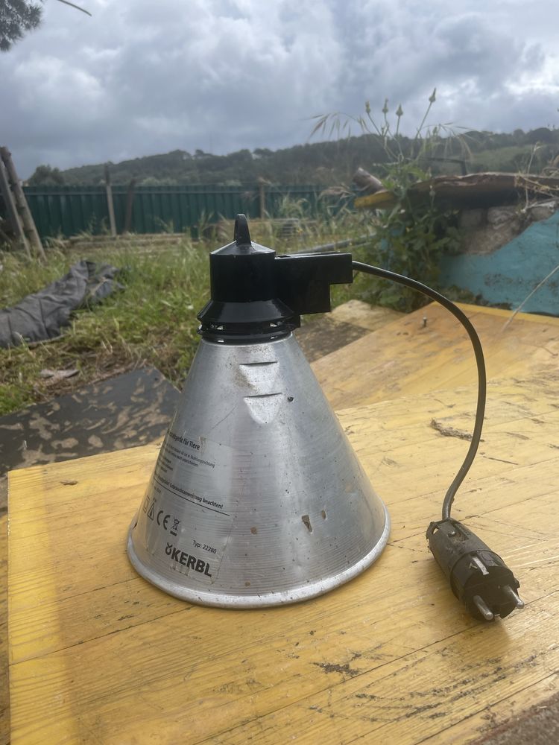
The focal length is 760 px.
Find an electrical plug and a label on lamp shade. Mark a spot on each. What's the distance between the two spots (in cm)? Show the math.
Electrical plug: at (473, 571), depth ≈ 48.5 cm
Label on lamp shade: at (189, 506), depth ≈ 52.1 cm
Gap in the image plane ≈ 19.0 cm
Depth gap = 52.1 - 48.5 = 3.6 cm
Distance = √(gap in the image plane² + depth gap²) = √(19.0² + 3.6²) = 19.3 cm
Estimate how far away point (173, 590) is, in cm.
52.4
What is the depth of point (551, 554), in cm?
56.2
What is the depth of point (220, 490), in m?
0.512
